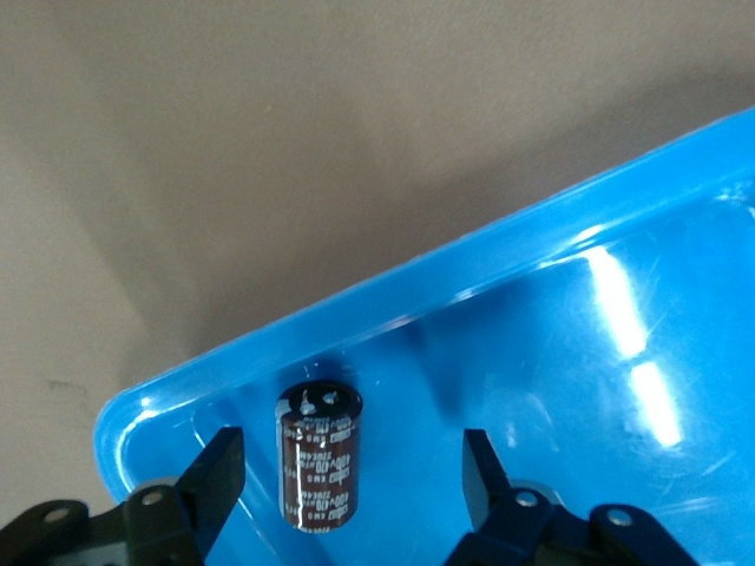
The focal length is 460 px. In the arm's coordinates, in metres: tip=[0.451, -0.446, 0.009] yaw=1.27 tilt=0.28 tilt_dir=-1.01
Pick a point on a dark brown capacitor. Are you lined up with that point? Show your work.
Dark brown capacitor: at (319, 462)
Spot straight below the gripper: (352, 460)
Error right in the picture ≈ -0.008 m
Error up in the picture ≈ 0.008 m
Picture right, in the arm's axes = (cos(yaw), sin(yaw)) = (cos(1.27), sin(1.27)) = (0.296, 0.955)
Picture up, in the arm's axes = (-sin(yaw), cos(yaw)) = (-0.955, 0.296)
Move = error right × picture right + error up × picture up = -0.008 × (0.296, 0.955) + 0.008 × (-0.955, 0.296) = (-0.010, -0.005) m
New position = tip + move = (0.451, -0.446) + (-0.010, -0.005) = (0.441, -0.451) m
Length of the move = √((-0.010)² + (-0.005)²) = 0.011 m
Lined up (within 0.02 m)? 0.011 < 0.02, so yes
